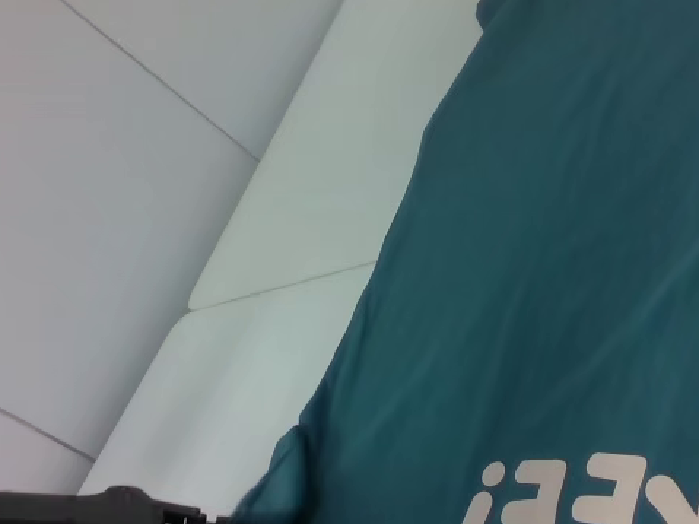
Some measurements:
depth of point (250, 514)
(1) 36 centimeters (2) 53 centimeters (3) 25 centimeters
(2)
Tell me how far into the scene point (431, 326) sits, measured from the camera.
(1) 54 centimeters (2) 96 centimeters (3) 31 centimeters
(1)
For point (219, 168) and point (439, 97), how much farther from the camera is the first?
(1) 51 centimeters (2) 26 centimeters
(2)
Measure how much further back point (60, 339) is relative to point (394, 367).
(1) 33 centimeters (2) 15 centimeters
(1)
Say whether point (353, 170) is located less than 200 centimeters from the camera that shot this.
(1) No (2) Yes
(2)
